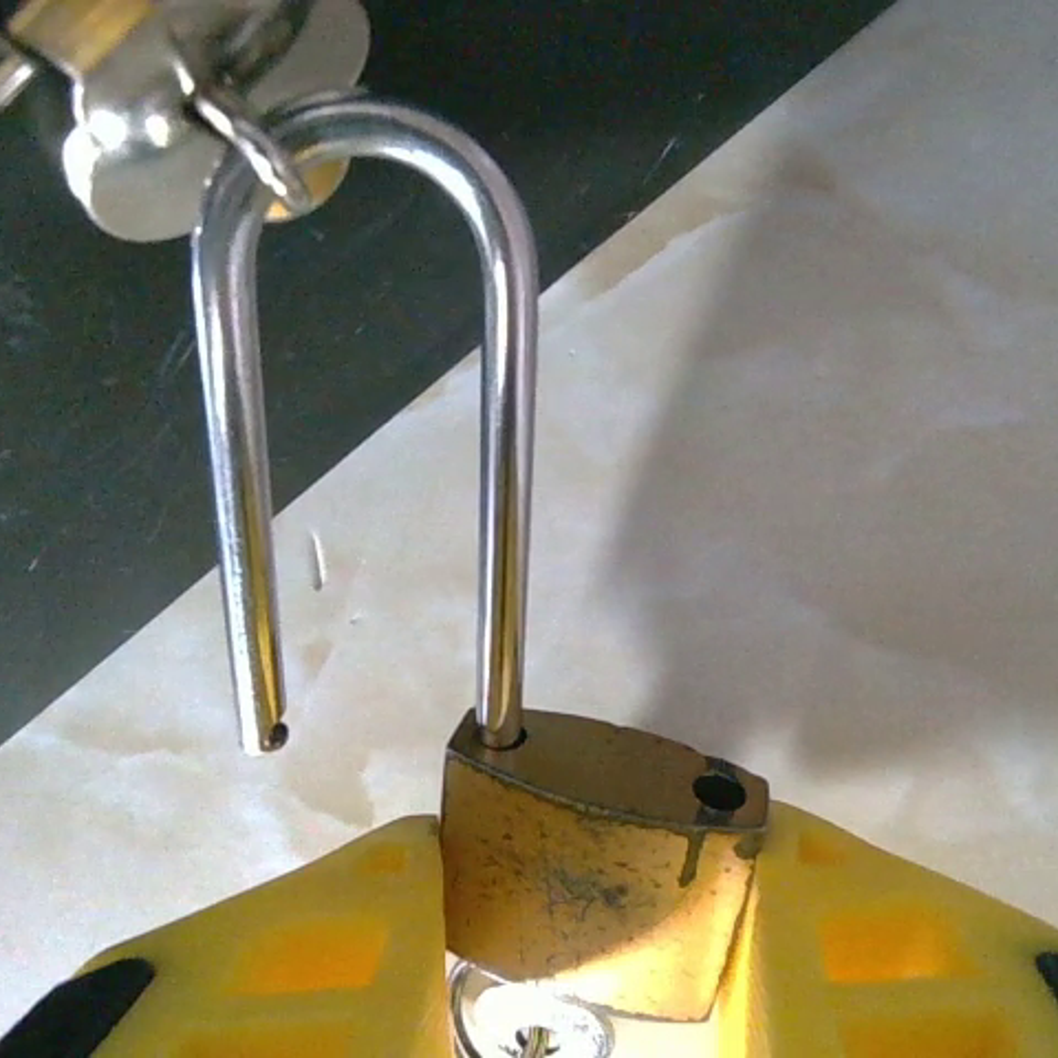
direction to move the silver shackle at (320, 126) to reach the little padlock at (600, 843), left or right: right
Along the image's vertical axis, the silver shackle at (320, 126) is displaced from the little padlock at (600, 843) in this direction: up.
